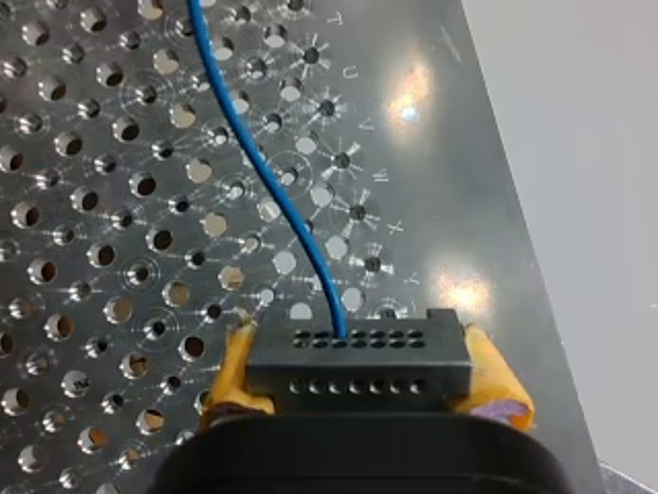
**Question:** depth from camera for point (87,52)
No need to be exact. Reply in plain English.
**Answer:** 223 mm, roughly.

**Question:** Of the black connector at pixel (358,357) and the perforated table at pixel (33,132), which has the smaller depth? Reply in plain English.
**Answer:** Going with the black connector.

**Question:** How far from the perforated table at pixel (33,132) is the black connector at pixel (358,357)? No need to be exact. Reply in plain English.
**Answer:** Roughly 164 mm.

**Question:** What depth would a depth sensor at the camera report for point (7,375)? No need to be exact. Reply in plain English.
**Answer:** About 212 mm from the camera.

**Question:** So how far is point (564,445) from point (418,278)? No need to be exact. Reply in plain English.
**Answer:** Around 83 mm.

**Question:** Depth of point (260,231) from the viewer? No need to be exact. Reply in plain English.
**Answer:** The camera is 224 mm from point (260,231).

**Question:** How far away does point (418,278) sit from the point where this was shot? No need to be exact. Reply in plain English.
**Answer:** Its depth is about 228 mm.

